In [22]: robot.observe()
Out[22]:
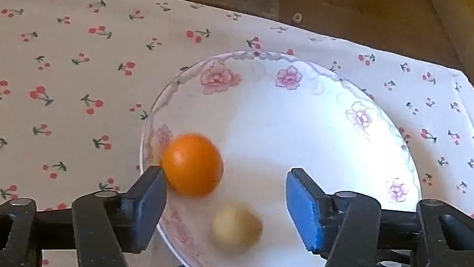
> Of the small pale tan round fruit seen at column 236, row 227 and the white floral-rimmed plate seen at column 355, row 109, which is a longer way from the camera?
The white floral-rimmed plate
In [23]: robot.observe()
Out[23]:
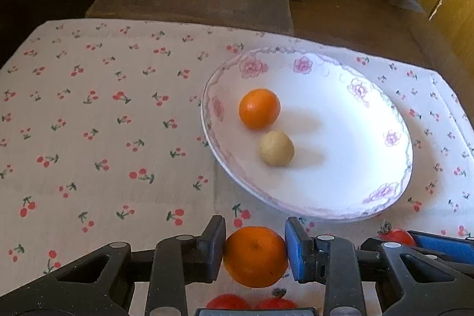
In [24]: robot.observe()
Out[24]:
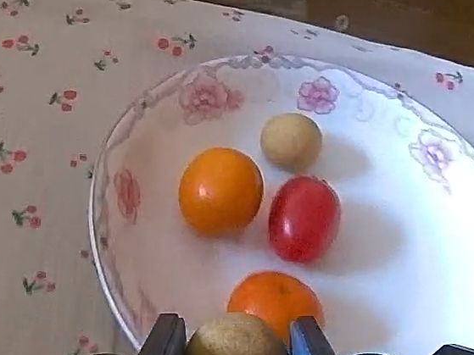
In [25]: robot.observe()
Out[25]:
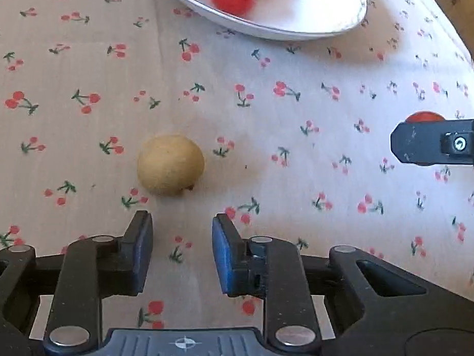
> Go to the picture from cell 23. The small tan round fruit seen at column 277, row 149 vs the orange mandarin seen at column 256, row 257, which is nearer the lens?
The orange mandarin
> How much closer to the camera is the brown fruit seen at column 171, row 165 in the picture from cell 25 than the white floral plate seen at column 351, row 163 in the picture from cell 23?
8.9 centimetres
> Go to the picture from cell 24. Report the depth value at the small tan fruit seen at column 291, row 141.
27.0 centimetres
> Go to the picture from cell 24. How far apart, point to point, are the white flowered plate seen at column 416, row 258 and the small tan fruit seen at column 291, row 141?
7.6 centimetres
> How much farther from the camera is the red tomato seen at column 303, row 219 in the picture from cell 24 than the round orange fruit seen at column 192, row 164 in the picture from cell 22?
4.0 centimetres
